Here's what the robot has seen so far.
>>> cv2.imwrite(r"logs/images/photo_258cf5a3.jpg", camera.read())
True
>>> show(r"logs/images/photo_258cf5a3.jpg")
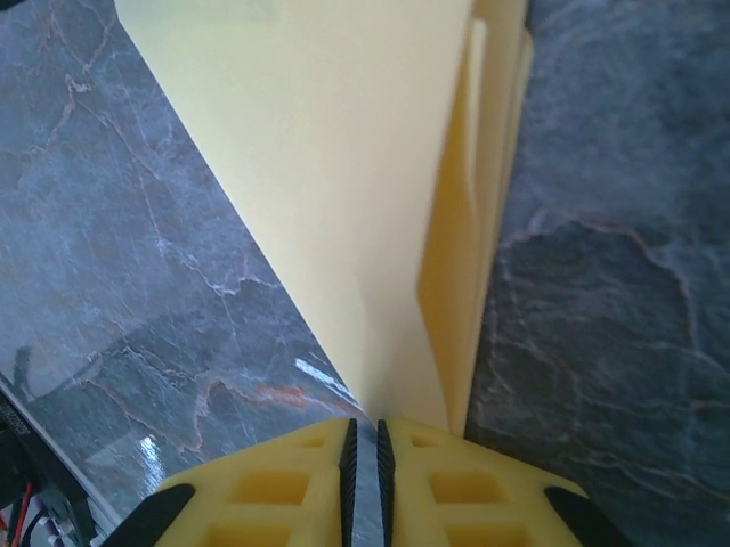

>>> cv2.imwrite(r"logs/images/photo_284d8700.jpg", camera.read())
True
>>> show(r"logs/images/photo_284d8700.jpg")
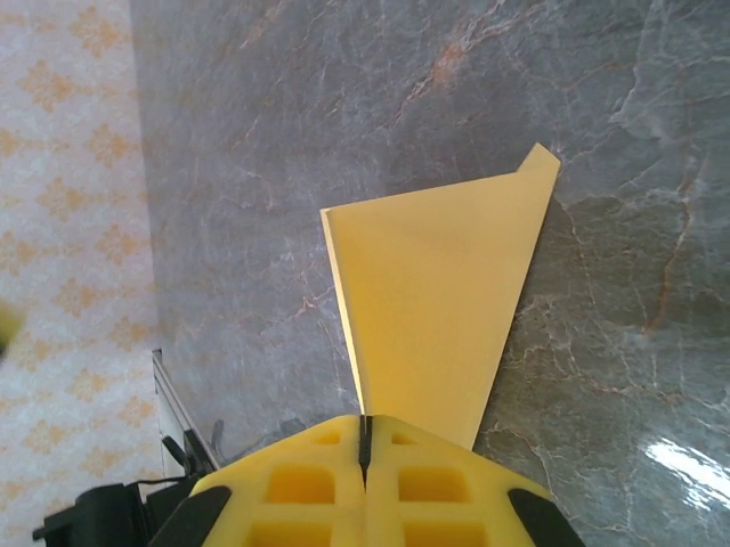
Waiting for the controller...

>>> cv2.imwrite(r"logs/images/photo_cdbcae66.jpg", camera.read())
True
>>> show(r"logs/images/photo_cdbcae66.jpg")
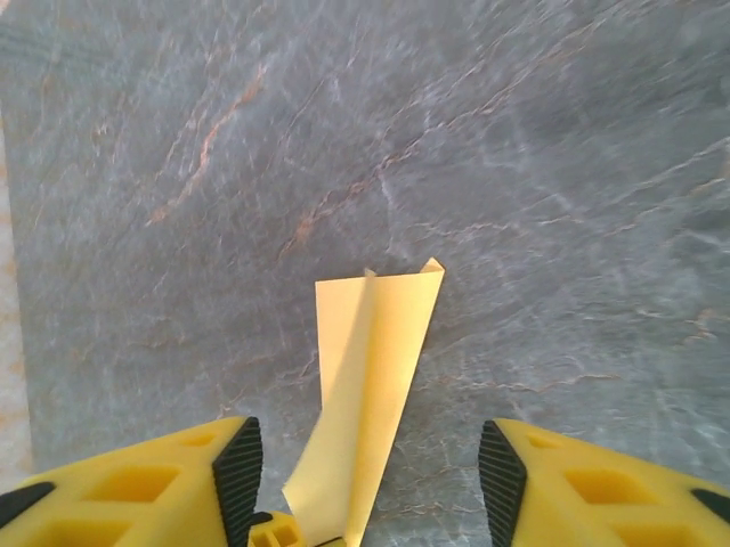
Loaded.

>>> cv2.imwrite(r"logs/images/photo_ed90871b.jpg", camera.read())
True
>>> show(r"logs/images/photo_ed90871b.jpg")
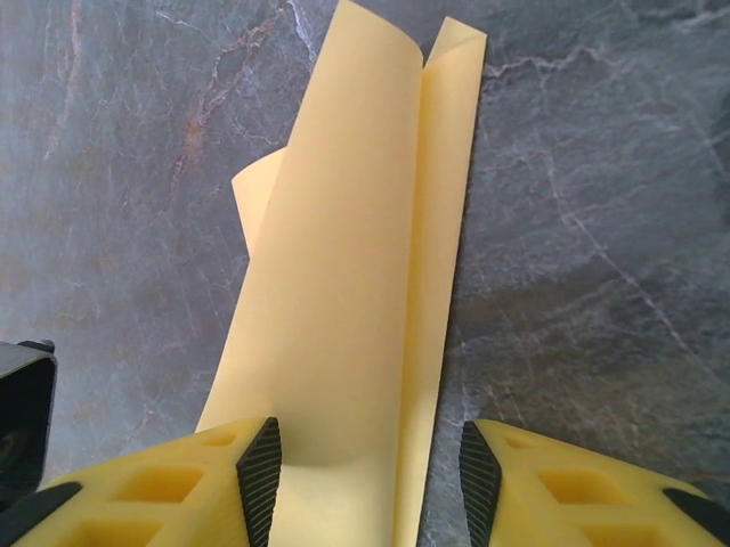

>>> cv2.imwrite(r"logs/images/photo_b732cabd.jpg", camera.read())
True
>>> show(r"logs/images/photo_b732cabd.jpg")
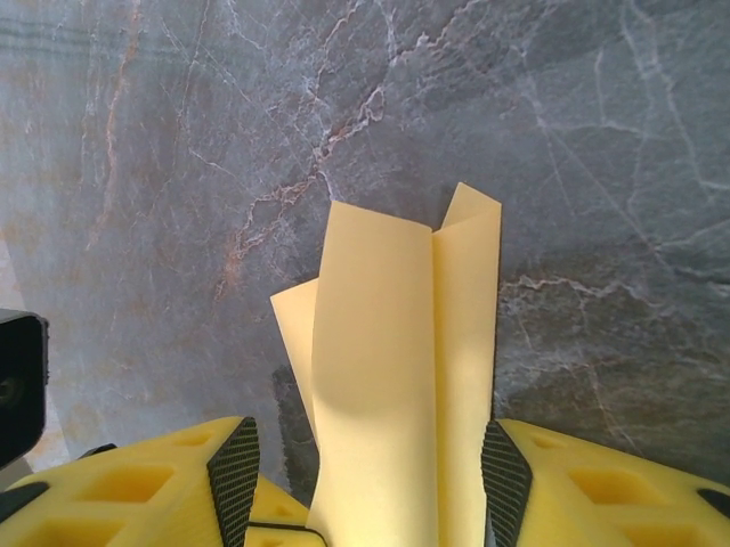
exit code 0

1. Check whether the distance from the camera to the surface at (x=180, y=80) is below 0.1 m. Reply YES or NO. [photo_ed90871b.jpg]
NO
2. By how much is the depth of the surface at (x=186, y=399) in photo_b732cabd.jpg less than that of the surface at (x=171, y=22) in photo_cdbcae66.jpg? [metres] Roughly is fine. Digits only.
0.12
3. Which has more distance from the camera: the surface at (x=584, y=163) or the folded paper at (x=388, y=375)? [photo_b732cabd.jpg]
folded paper at (x=388, y=375)
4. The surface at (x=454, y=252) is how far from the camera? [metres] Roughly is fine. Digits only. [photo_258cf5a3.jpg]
0.07
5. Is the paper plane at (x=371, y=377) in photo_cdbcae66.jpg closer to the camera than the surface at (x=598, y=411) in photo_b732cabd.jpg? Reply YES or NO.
NO
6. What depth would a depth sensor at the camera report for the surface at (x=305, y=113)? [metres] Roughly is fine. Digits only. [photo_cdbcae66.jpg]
0.26
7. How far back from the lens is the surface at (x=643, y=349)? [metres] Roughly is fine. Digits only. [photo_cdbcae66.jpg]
0.16
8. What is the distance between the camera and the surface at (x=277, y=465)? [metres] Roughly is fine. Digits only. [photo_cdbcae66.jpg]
0.29
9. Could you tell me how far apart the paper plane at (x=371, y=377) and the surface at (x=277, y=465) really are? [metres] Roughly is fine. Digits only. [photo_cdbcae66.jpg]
0.11
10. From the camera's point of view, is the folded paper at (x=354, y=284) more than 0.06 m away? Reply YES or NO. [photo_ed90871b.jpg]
YES
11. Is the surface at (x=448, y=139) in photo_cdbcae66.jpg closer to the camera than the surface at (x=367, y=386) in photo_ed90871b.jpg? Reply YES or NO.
NO
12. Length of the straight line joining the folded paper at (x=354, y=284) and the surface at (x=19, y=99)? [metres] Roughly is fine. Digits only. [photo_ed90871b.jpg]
0.31
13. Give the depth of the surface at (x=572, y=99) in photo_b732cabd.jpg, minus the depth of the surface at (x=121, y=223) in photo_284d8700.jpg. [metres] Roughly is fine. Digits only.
-0.55
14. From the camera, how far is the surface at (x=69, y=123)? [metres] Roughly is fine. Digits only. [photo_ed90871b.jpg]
0.23
